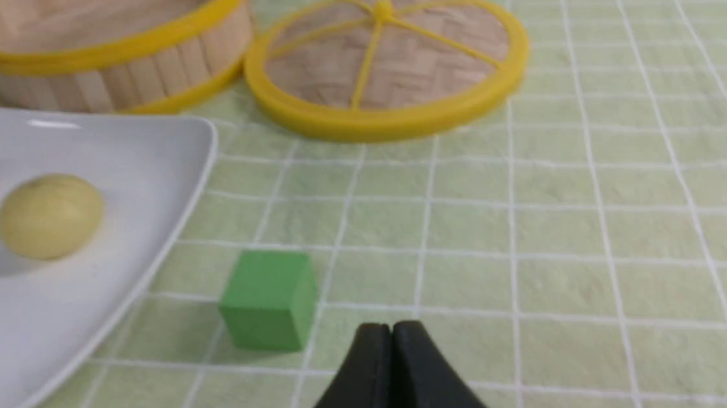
Query: checking depth order, the spot at [100, 341] or the spot at [112, 73] nearer the camera?
Result: The spot at [100, 341], it seems.
Query: Quick sanity check: the spot at [645, 4] more than 40 centimetres out from the camera?
Result: yep
Query: How far do you reckon the spot at [112, 73] is from the spot at [191, 59]?
Result: Looks like 5.7 centimetres.
Query: What's the depth to the spot at [191, 59]?
Result: It's roughly 44.5 centimetres from the lens.
Query: between the spot at [490, 344] and the spot at [418, 359] which is further from camera
Result: The spot at [490, 344] is further away.
